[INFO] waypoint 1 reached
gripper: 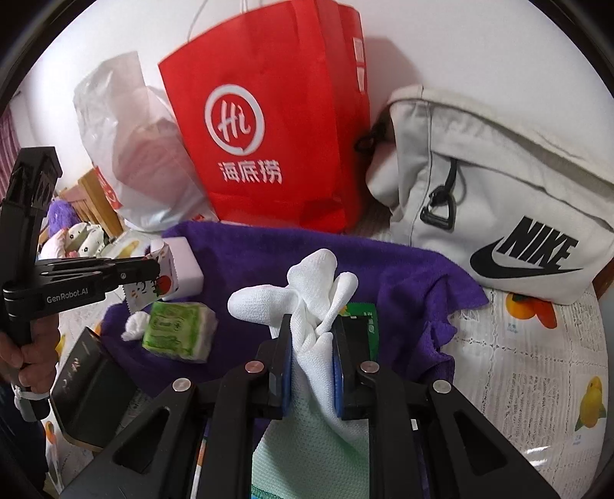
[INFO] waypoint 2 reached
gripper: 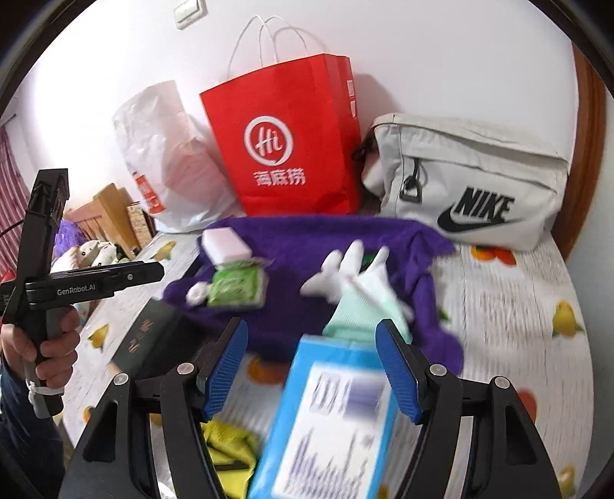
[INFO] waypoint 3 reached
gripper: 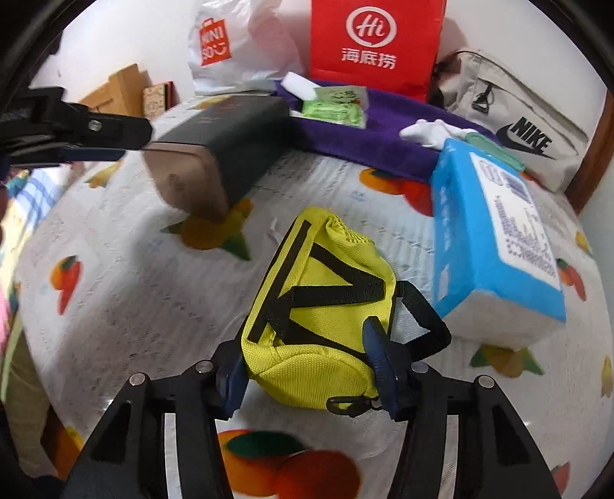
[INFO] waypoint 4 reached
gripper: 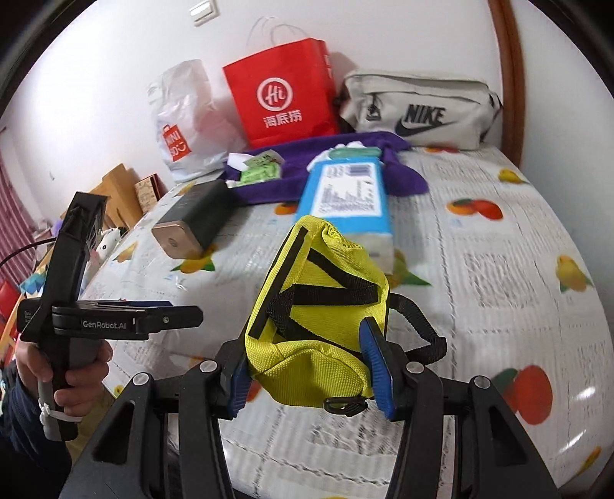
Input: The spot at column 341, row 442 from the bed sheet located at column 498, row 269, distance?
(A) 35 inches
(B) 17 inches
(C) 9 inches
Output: C
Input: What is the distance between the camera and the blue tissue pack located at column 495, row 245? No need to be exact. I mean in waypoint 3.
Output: 4 inches.
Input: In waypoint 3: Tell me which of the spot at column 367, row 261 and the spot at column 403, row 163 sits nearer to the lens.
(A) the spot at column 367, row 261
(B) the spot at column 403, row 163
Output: A
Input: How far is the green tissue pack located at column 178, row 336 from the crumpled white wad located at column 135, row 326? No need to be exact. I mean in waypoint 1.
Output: 3 inches.
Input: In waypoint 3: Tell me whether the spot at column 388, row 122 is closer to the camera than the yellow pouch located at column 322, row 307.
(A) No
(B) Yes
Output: A
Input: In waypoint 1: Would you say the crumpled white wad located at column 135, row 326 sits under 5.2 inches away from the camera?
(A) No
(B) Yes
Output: A
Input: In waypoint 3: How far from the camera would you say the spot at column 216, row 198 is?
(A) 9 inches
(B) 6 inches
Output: B
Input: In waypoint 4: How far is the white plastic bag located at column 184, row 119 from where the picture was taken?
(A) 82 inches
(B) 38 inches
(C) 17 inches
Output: C
